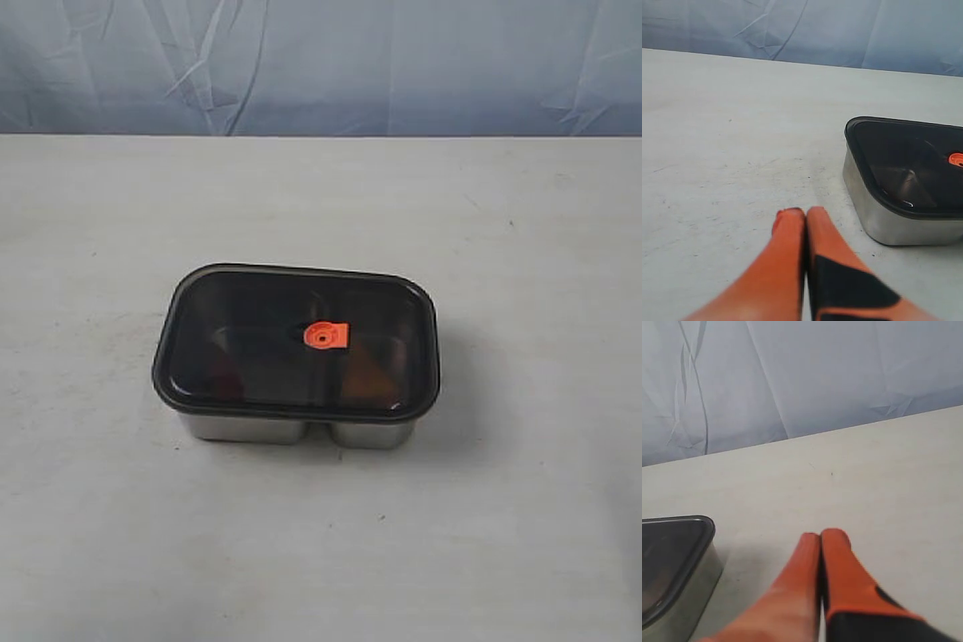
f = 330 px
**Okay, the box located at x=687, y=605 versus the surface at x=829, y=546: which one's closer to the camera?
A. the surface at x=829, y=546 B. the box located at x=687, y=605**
A.

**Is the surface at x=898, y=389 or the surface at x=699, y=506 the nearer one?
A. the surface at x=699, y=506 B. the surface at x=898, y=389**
A.

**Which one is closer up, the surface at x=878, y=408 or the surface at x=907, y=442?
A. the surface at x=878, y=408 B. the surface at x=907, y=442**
B.

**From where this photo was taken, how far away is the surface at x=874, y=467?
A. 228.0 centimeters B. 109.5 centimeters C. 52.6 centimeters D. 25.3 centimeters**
C.

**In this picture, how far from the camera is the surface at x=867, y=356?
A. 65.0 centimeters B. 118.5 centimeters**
A.

